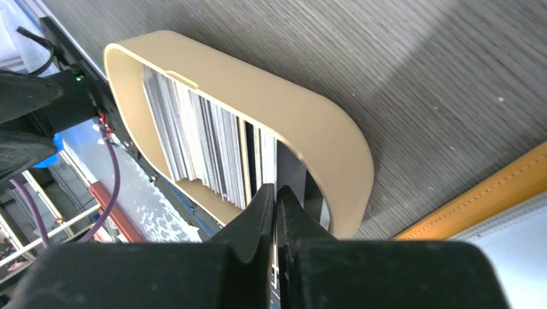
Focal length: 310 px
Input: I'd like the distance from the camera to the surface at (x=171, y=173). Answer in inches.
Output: 9 in
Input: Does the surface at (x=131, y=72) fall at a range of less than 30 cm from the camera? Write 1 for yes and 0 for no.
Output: 1
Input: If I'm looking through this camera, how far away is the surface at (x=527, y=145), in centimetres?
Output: 10 cm
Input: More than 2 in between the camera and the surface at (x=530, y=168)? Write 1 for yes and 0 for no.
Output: 1
